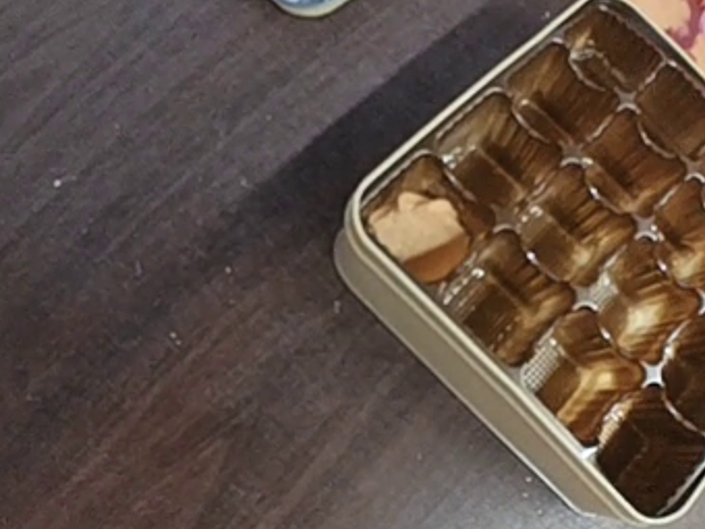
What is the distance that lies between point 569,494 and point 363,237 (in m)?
0.14

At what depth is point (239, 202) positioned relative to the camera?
1.011 feet

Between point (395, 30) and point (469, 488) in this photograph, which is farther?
point (395, 30)

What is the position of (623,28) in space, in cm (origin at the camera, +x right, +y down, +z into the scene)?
(12.9, -11.7, 30.8)

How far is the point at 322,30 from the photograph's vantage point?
33.7 centimetres

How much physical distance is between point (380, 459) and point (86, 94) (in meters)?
0.22

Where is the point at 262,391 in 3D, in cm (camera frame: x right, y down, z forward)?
(-3.8, 5.3, 28.9)

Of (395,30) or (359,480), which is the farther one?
(395,30)

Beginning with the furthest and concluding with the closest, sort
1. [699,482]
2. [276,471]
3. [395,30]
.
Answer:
1. [395,30]
2. [276,471]
3. [699,482]

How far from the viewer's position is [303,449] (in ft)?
0.93

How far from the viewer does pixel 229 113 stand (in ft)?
1.04

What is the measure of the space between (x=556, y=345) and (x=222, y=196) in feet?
0.53

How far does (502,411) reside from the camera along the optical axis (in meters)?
0.27

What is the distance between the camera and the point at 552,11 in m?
0.36

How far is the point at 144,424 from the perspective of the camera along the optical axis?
27.9 centimetres

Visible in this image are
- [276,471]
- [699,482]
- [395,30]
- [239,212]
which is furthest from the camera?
[395,30]

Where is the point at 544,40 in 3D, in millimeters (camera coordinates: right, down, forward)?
(83, -100, 289)

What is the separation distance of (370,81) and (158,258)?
0.13 m

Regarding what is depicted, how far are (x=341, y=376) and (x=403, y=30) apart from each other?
17.6 centimetres

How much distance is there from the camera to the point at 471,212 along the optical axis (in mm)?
281

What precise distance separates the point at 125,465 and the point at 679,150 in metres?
0.30

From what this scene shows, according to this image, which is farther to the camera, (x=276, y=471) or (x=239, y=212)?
(x=239, y=212)

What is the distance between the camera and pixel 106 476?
0.27 meters
